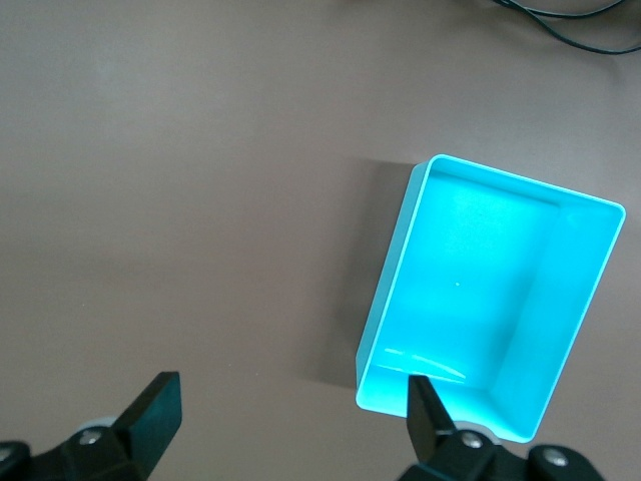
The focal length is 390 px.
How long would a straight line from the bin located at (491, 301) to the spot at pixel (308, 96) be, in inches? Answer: 15.2 in
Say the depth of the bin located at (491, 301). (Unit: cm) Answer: Roughly 56.4 cm.
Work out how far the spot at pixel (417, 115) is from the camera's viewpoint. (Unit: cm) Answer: 51.6 cm from the camera.
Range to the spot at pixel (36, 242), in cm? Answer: Close to 53.1 cm.
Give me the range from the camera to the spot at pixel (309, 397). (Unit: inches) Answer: Depth: 23.1 in.
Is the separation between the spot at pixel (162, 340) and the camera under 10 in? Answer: no
